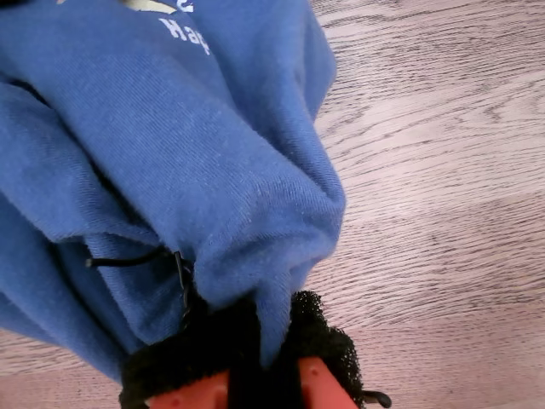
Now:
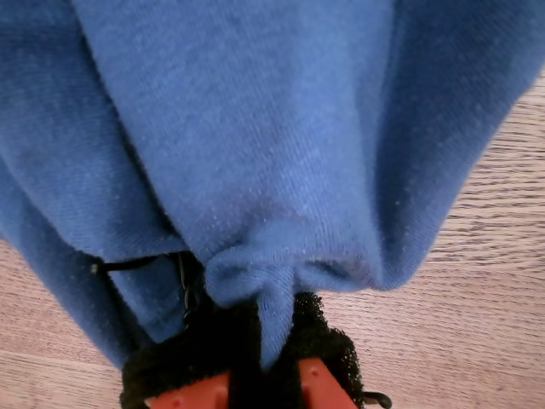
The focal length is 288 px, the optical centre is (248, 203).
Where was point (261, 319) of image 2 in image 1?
moved
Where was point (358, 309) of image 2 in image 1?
hidden
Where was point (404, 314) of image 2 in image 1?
hidden
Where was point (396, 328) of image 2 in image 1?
hidden
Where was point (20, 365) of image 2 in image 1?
out of view
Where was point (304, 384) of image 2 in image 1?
on the gripper
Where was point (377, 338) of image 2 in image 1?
hidden
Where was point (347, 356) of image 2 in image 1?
on the gripper
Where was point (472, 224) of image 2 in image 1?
hidden
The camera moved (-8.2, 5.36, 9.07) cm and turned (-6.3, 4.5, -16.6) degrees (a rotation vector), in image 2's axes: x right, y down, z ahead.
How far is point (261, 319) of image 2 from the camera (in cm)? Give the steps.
Match in image 1: it moved, so can't triangulate
Depth ≈ 8.6 cm
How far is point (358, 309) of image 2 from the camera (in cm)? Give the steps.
Match in image 1: hidden, so can't triangulate
Depth ≈ 13.3 cm
